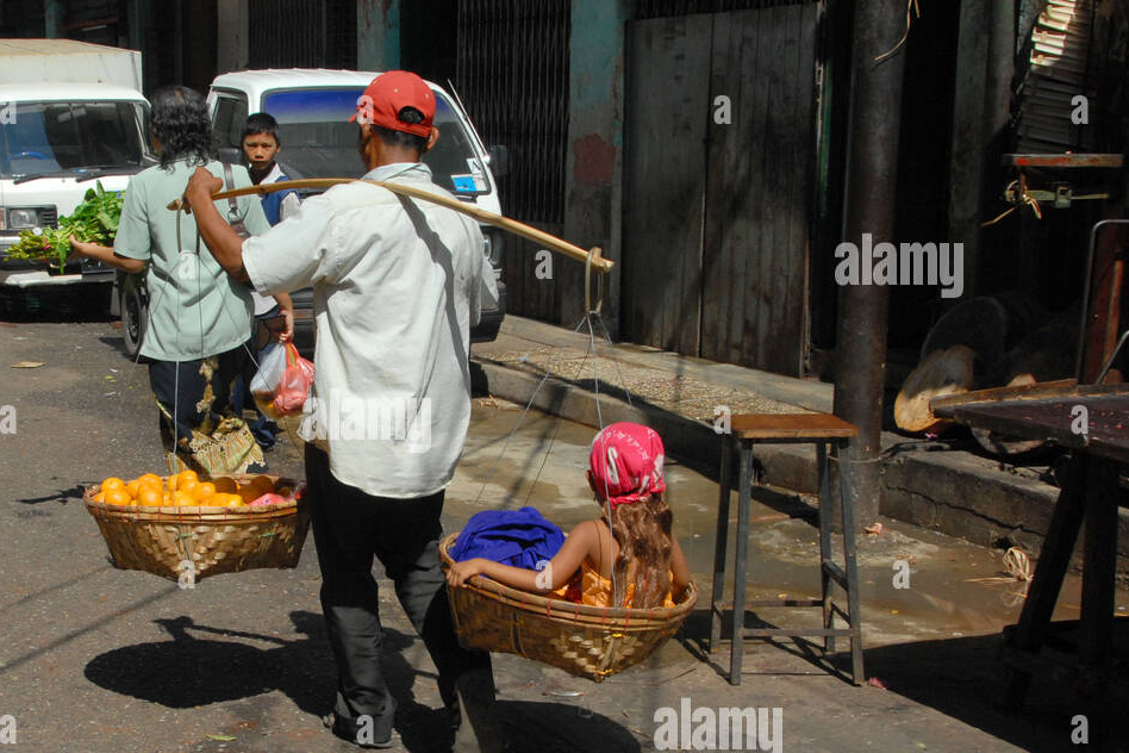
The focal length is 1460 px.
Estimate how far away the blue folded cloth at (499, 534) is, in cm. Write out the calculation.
Endpoints: (459, 532), (563, 543)
Physical size ≈ 29.6 cm
Apparent size = √((563 − 459)² + (543 − 532)²) = 105 px
Depth = focal length × physical size / apparent size = 1460 × 29.6 / 105 = 411.6 cm
